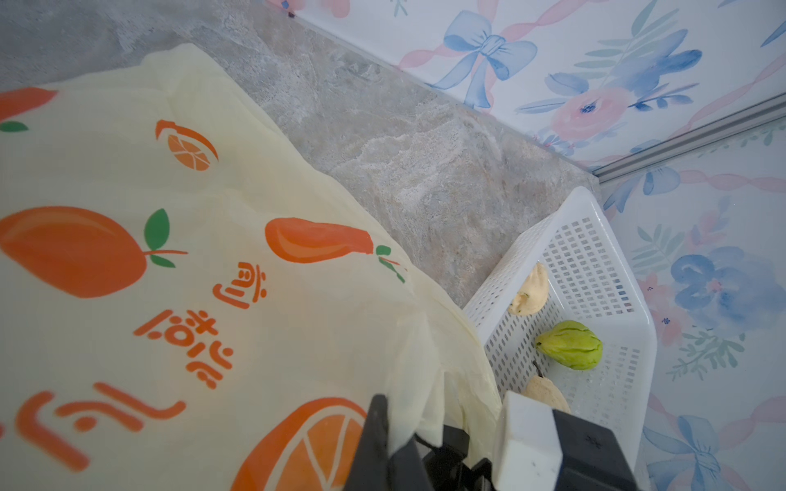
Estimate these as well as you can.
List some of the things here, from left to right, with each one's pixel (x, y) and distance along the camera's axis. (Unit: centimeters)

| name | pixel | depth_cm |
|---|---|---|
| beige pear | [533, 295] | 35.7 |
| green chayote | [571, 343] | 40.0 |
| white plastic basket | [592, 284] | 45.2 |

